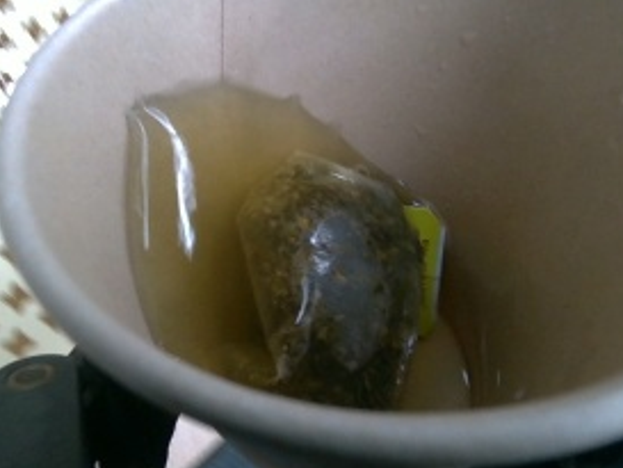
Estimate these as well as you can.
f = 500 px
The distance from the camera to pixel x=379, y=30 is 3.9 inches.
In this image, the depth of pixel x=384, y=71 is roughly 4.2 inches.
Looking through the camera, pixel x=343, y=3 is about 3.8 inches away.
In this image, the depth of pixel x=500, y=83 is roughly 3.8 inches.
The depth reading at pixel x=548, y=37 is 3.5 inches.
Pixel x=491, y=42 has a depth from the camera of 3.7 inches.
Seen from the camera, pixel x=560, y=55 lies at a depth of 3.5 inches.
